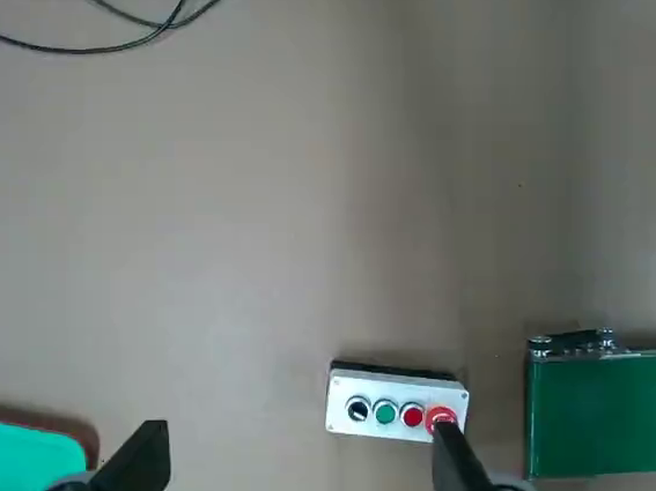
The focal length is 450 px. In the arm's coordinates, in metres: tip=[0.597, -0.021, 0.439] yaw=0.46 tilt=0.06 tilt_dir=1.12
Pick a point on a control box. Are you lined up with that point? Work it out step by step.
Control box: pixel (396, 409)
Where the gripper would land: (312, 291)
Gap right in the image ≈ 0.099 m
Gap up in the image ≈ -0.135 m
Image right, in the arm's axes = (cos(yaw), sin(yaw)) = (cos(0.46), sin(0.46)) = (0.896, 0.444)
Image up, in the arm's axes = (-sin(yaw), cos(yaw)) = (-0.444, 0.896)
Move = gap right × image right + gap up × image up = 0.099 × (0.896, 0.444) + (-0.135) × (-0.444, 0.896) = (0.149, -0.077) m
New position = tip + move = (0.597, -0.021) + (0.149, -0.077) = (0.746, -0.098) m
Length of the move = √(0.149² + (-0.077)²) = 0.168 m
Lined up (within 0.02 m)? 0.168 ≥ 0.02, so no
